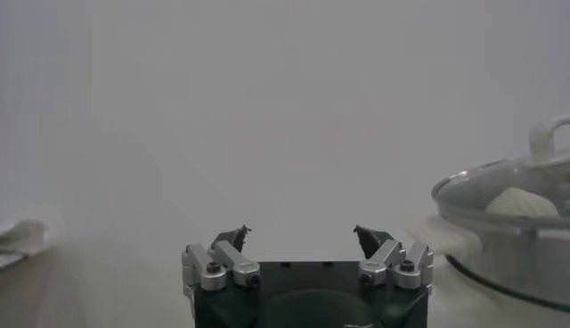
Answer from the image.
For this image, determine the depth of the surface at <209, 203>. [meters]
0.576 m or so.
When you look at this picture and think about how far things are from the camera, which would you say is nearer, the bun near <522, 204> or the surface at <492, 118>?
The nearer one is the bun near <522, 204>.
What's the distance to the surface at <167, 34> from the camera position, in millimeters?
542 mm or so.
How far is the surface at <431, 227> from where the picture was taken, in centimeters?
Around 31.5 cm.
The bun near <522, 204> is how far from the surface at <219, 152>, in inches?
About 18.6 in.
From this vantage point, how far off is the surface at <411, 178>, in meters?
0.598 m, roughly.
